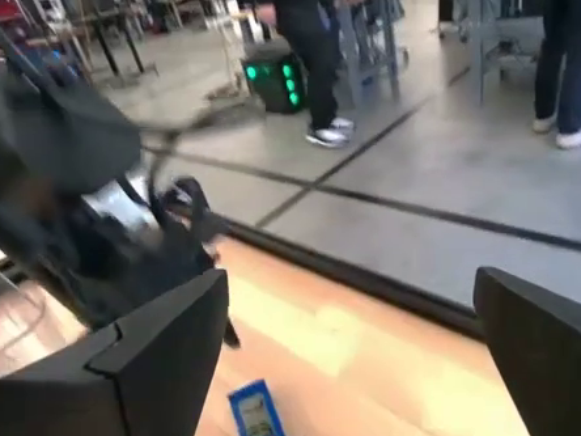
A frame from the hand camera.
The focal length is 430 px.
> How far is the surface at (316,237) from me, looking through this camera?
About 6.8 feet.
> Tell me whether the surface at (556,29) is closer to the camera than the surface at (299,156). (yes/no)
Yes.
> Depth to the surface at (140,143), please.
About 0.9 feet.
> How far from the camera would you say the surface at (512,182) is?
About 6.8 feet.
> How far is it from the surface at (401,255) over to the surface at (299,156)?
About 4.4 feet.
